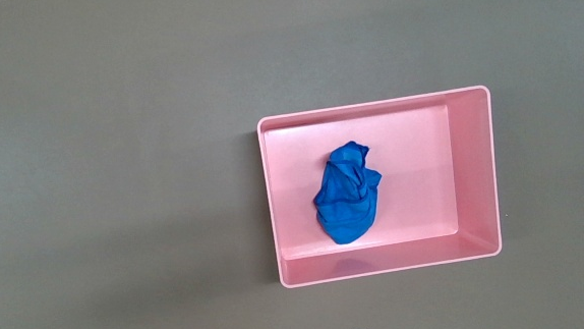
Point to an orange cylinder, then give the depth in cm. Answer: I can't answer that: there isn't an orange cylinder in the photo.
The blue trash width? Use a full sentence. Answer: The width across the blue trash works out to 9.1 cm.
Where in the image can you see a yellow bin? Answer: This image doesn't seem to have a yellow bin in it.
